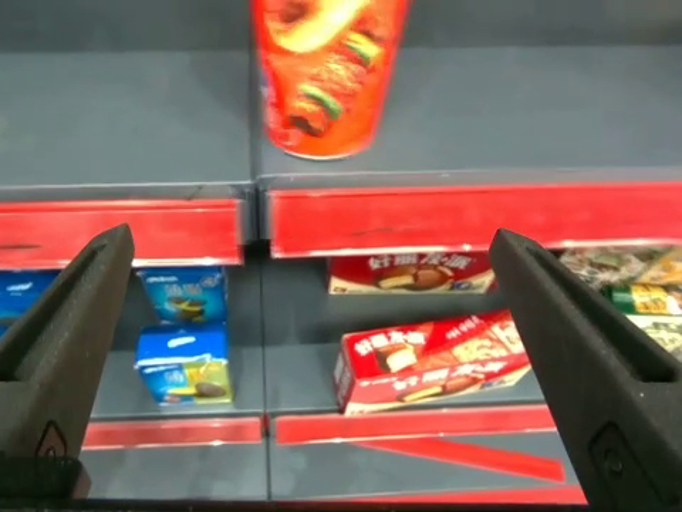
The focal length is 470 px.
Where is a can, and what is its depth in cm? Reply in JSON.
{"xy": [330, 40], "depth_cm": 21.3}
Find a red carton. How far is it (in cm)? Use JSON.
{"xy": [428, 361], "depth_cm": 50.9}
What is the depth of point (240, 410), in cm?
57.1
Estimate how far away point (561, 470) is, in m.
0.840
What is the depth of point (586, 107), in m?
0.293
